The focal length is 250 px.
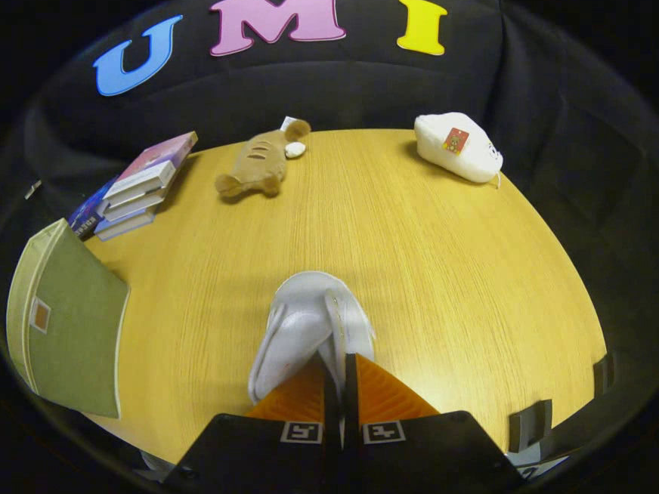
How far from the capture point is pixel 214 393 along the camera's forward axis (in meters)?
0.208

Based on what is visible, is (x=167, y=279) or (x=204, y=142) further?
(x=204, y=142)

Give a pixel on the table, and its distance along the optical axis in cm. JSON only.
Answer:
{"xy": [428, 278], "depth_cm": 27.8}

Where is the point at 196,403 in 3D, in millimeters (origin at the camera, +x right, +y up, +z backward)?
(-158, -202, -197)

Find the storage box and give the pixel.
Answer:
(70,328)

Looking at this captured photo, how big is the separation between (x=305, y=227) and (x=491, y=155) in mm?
351

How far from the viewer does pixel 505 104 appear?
50.5 cm

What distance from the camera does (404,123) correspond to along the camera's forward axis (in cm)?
64.5

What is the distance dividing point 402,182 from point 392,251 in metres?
0.176

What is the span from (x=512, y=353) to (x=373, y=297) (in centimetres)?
18.5

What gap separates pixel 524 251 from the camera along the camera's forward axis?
0.954 ft

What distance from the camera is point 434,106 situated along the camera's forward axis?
59.2cm

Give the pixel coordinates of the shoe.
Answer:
[300, 328]

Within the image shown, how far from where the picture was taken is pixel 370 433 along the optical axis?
5.8 centimetres

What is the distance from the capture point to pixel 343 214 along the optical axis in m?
0.364

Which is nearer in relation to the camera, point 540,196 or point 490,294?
point 490,294

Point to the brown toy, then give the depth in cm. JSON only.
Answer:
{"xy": [252, 168], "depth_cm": 38.8}

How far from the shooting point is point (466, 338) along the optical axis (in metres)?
0.222

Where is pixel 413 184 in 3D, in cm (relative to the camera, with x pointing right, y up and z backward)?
(14.5, 12.6, -40.2)

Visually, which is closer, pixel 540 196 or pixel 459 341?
pixel 459 341

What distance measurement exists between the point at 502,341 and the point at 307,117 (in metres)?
0.725
